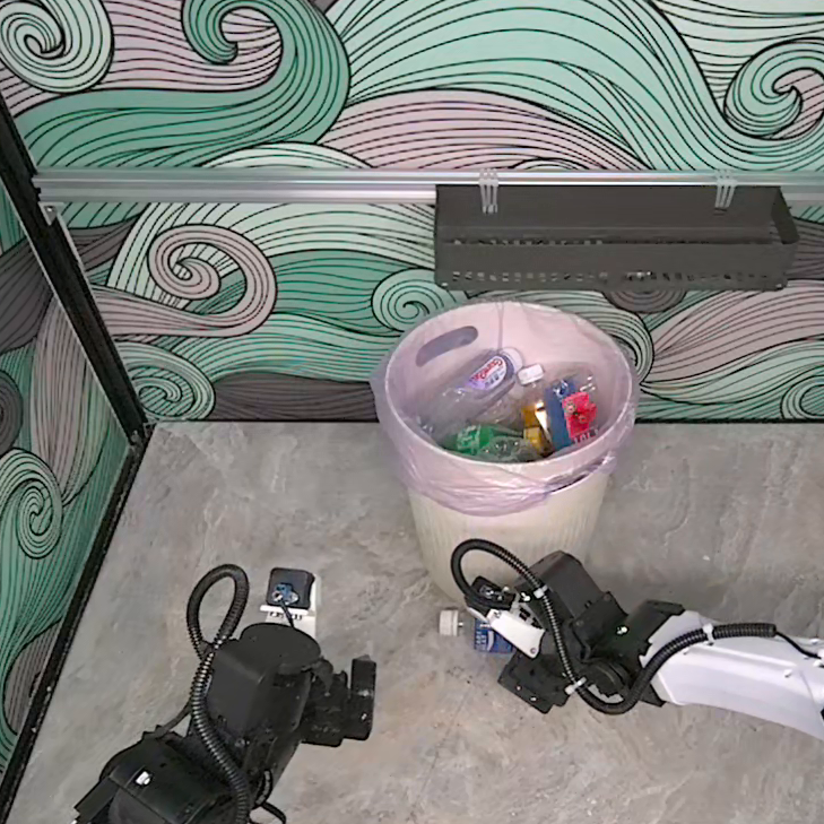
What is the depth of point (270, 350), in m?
1.173
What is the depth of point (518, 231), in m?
0.973
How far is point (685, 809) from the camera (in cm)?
87.3
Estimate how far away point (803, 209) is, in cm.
101.8
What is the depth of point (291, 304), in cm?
111.7
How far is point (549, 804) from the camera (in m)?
0.874
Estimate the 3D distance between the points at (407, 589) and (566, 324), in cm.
38.8
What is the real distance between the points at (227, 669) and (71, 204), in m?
0.738
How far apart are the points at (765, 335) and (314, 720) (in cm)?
83.3
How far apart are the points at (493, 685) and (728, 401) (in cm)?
58.5
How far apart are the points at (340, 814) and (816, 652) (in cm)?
54.7
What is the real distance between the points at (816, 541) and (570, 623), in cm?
52.2
